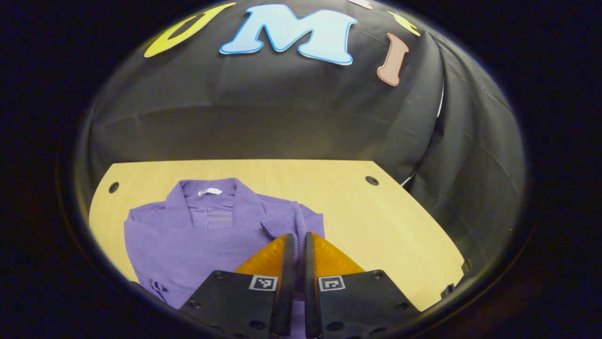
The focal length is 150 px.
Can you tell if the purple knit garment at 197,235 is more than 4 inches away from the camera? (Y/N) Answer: Y
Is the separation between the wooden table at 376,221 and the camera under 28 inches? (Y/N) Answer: Y
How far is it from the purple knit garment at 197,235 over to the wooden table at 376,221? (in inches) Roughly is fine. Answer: 16
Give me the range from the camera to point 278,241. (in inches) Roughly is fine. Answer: 5
